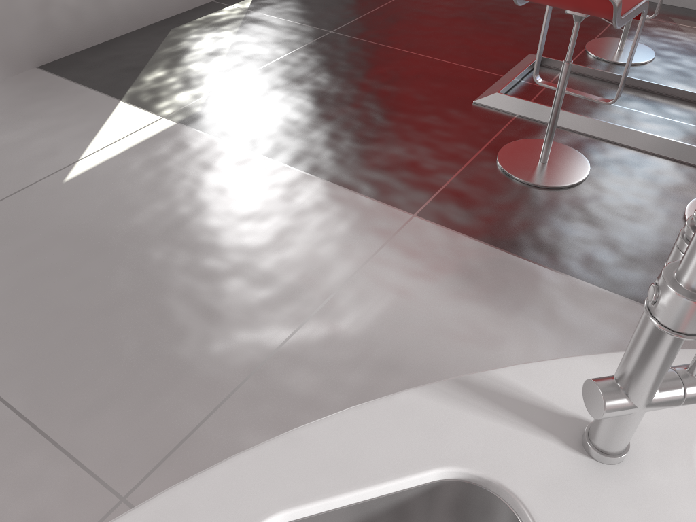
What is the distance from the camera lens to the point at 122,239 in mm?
2367

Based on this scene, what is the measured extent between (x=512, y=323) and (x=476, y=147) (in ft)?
3.84

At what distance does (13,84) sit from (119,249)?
1.79m

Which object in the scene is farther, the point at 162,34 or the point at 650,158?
the point at 162,34

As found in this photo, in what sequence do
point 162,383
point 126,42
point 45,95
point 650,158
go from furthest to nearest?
point 126,42
point 45,95
point 650,158
point 162,383

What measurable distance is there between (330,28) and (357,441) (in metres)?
3.86

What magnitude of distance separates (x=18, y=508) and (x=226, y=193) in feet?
4.76

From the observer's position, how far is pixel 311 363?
190 centimetres

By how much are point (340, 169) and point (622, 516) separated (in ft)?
7.43

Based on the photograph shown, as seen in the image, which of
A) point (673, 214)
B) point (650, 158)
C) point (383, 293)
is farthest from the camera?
point (650, 158)

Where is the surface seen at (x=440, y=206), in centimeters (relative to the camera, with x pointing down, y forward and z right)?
(-23, 254, 39)

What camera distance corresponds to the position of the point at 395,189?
8.65ft

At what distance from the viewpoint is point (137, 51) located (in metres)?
3.80

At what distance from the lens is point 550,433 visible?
0.70 metres

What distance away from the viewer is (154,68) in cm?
360

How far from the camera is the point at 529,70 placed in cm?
356

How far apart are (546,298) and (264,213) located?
116 cm

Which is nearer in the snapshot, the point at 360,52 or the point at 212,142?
the point at 212,142

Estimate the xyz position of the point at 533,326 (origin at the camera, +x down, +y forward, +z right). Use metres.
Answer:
(0.22, 2.02, 0.62)

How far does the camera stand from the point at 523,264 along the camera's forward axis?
7.42 feet

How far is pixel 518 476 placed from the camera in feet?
2.15

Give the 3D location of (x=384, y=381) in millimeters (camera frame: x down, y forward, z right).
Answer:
(369, 1845, 111)

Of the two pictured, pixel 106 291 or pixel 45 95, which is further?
pixel 45 95
